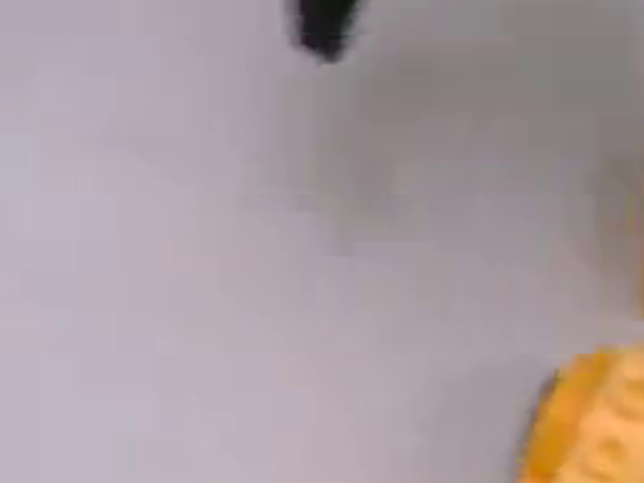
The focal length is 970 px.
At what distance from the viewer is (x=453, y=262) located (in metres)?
0.28

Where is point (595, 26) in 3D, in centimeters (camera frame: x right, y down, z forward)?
(9.7, -7.7, 33.8)

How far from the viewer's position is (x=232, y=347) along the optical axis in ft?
0.89

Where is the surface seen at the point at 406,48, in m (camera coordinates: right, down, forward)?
(0.030, -0.067, 0.342)

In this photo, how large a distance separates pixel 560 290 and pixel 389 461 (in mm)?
70

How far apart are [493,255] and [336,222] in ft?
0.16

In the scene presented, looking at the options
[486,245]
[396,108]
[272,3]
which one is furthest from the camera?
[272,3]

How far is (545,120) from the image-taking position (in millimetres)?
311

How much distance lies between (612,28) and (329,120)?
106mm

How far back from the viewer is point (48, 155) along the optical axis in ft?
1.09

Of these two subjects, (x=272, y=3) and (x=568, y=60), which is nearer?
(x=568, y=60)

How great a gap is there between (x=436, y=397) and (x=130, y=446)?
0.258 ft

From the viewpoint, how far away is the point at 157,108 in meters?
0.34

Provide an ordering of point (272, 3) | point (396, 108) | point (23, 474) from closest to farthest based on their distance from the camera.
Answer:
point (23, 474), point (396, 108), point (272, 3)

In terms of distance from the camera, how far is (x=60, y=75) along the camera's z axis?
1.169 feet

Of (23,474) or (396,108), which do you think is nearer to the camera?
(23,474)

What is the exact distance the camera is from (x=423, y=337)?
0.26 metres

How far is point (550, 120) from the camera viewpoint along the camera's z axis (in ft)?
1.02

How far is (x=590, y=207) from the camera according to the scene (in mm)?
285

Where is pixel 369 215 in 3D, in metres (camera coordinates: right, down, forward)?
(0.015, -0.008, 0.296)

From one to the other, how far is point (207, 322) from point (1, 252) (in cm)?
7.1
